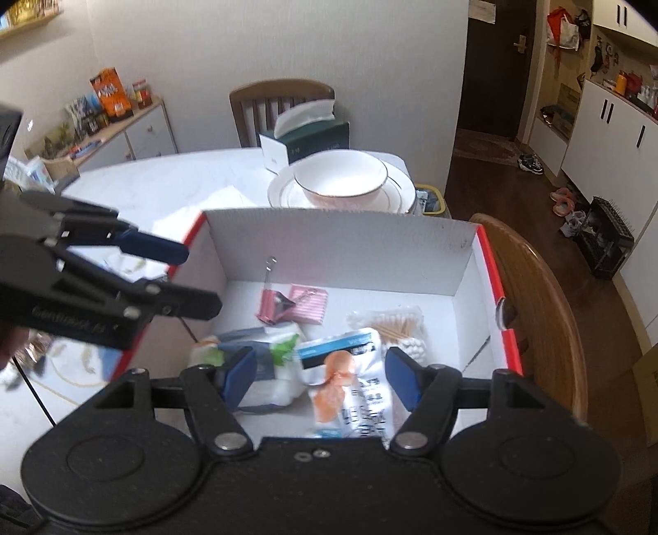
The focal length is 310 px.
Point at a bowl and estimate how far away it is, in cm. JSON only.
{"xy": [334, 179], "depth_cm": 39.9}
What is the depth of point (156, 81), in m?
1.02
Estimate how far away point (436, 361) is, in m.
0.29
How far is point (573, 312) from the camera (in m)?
1.15
